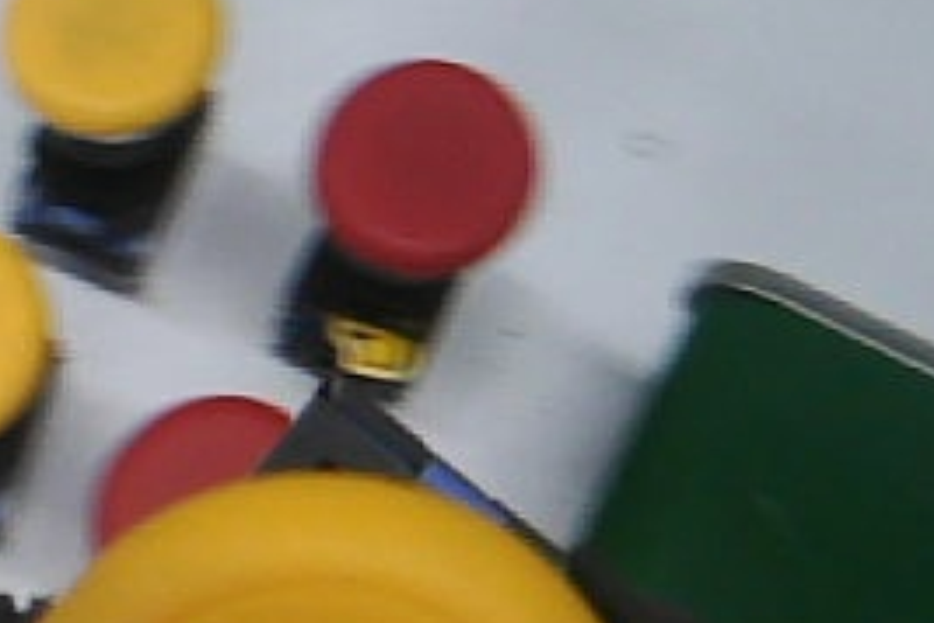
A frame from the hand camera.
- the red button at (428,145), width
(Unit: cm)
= 3.4
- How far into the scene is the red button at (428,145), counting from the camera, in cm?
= 27.7
